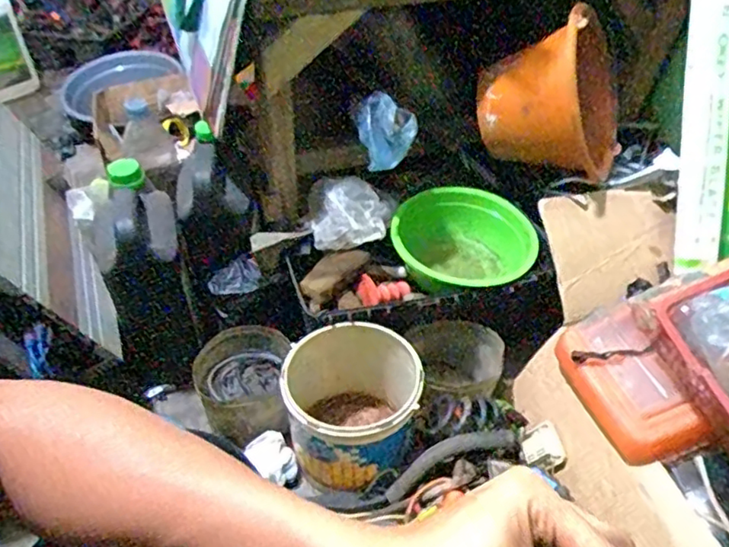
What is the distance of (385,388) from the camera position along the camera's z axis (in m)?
0.952

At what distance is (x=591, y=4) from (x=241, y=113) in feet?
1.805

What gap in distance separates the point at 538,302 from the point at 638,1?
487 millimetres

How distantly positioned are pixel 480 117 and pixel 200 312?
1.702 ft

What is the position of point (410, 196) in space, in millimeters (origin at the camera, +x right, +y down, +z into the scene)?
(79, -131, 1017)

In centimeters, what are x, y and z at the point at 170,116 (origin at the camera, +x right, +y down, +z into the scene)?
(-37.3, -30.2, 115.2)

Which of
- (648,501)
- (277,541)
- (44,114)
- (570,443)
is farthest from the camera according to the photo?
(44,114)

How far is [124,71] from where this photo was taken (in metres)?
1.665

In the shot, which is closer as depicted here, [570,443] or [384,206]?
[570,443]

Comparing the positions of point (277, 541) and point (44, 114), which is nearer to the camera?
point (277, 541)

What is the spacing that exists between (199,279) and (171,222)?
3.66 inches

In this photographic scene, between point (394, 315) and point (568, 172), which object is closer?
point (394, 315)

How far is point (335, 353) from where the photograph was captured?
872mm

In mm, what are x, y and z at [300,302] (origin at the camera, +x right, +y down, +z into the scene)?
(-98, 44, 916)

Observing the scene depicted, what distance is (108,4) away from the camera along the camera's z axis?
2.097 meters

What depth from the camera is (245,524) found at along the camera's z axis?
11.12 inches

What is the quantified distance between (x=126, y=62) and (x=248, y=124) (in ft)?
3.170

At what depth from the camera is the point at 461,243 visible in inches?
40.09

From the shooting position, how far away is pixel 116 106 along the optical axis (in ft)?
3.862

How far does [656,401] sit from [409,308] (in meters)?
0.341

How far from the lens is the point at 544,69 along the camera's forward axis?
0.853m

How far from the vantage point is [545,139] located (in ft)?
3.053

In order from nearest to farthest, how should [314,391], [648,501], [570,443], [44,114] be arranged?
[648,501], [570,443], [314,391], [44,114]
